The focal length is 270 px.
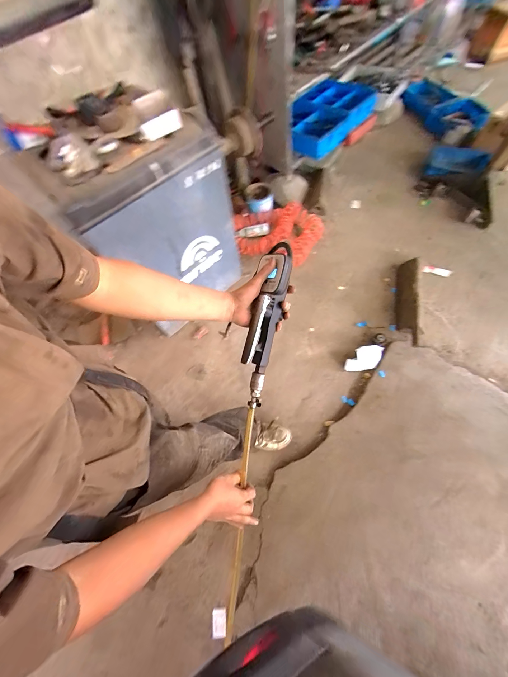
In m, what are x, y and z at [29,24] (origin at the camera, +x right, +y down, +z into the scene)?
(-0.578, -0.808, 0.690)

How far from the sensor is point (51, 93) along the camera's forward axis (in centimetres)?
120.4

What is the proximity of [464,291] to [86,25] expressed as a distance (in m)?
2.261

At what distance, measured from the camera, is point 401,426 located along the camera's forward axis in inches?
45.11

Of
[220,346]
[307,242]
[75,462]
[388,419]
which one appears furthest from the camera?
[307,242]

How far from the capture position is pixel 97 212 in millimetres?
862

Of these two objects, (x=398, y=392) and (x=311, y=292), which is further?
(x=311, y=292)

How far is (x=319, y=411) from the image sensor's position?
1218 mm

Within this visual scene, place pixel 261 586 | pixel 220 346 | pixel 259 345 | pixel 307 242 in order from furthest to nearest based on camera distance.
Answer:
pixel 307 242
pixel 220 346
pixel 261 586
pixel 259 345

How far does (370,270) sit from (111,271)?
1486 millimetres

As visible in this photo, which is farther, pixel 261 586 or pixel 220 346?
pixel 220 346

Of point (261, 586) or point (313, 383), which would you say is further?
point (313, 383)

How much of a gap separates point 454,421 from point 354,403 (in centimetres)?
41.3

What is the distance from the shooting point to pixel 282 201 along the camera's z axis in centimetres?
166.5

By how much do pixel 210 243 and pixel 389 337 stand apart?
99.2cm

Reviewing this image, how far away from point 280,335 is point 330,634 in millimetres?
1136

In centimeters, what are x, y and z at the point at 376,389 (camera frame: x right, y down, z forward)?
(56.8, 23.8, 123.9)

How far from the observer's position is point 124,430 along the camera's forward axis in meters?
0.458

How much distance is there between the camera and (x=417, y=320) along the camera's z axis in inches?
53.93

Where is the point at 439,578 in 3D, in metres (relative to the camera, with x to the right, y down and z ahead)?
(0.659, 0.854, 0.952)

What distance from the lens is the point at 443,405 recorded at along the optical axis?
3.866 feet

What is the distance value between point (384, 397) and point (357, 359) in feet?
0.679

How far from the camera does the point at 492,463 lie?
108.0cm
